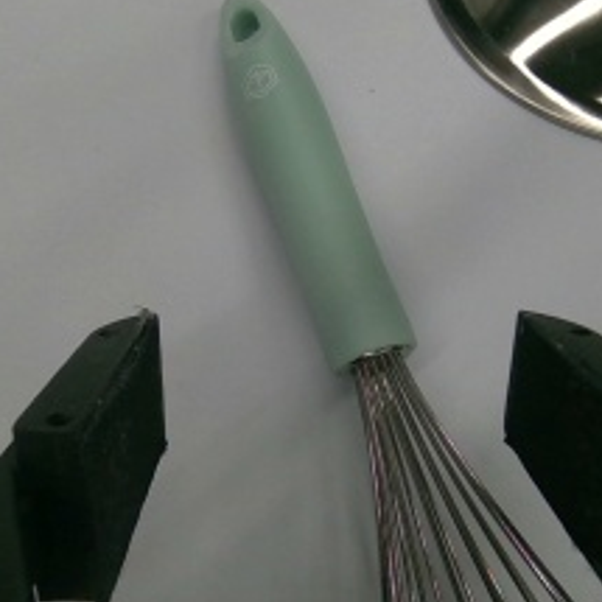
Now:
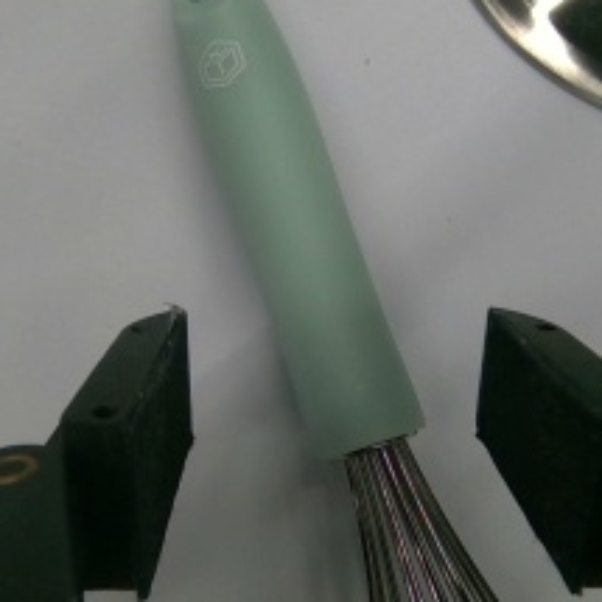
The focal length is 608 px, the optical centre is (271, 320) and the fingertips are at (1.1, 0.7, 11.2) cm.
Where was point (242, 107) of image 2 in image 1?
[275, 115]
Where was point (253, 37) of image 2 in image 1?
[284, 64]
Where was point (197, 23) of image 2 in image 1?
[240, 55]
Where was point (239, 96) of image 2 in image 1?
[273, 106]
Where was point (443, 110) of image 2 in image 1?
[435, 128]
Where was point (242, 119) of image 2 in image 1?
[275, 120]
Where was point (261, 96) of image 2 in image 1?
[290, 104]
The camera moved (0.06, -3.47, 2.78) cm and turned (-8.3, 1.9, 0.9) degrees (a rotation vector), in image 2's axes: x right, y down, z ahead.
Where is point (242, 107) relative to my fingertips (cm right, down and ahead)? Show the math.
Match in image 1: (275, 115)
Lens distortion: small
With the camera's turn undone = (275, 115) rotated by (8.3, -1.9, -0.9) degrees = (250, 11)
Disparity in y = 11 − 107 = -96 px
Pixels from centre = 11 − 320 = -309 px
Depth = (focal length × move down − pixels from centre × move ahead) ÷ disparity = (608 × (-3.47) − (-309) × 2.78) ÷ (-96) = (-2109.76 − (-859.02)) ÷ (-96) = -1250.74 ÷ (-96) = 13.0 cm
Right of the camera = (x − centre x) × depth ÷ focal length = (242 − 271) × 13.0 ÷ 608 = -0.6 cm
Down from the camera = (y − centre y) × depth ÷ focal length = (107 − 320) × 13.0 ÷ 608 = -4.6 cm
From the fingertips = (right, down, depth) − fingertips = (-0.6, -4.6, 13.0) − (1.1, 0.7, 11.2) = (-1.7, -5.3, 1.8) cm
Would closing now pinch that exact spot? no
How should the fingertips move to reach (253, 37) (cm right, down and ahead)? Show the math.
Match in image 1: (284, 64)
Lens distortion: small
With the camera's turn undone = (284, 64) rotated by (8.3, -1.9, -0.9) degrees = (259, -47)
Disparity in y = -47 − 37 = -84 px
Pixels from centre = -47 − 320 = -367 px
Depth = (focal length × move down − pixels from centre × move ahead) ÷ disparity = (608 × (-3.47) − (-367) × 2.78) ÷ (-84) = (-2109.76 − (-1020.26)) ÷ (-84) = -1089.5 ÷ (-84) = 13.0 cm
Right of the camera = (x − centre x) × depth ÷ focal length = (253 − 271) × 13.0 ÷ 608 = -0.4 cm
Down from the camera = (y − centre y) × depth ÷ focal length = (37 − 320) × 13.0 ÷ 608 = -6.1 cm
From the fingertips = (right, down, depth) − fingertips = (-0.4, -6.1, 13.0) − (1.1, 0.7, 11.2) = (-1.5, -6.8, 1.8) cm
Would closing now pinch that exact spot? no
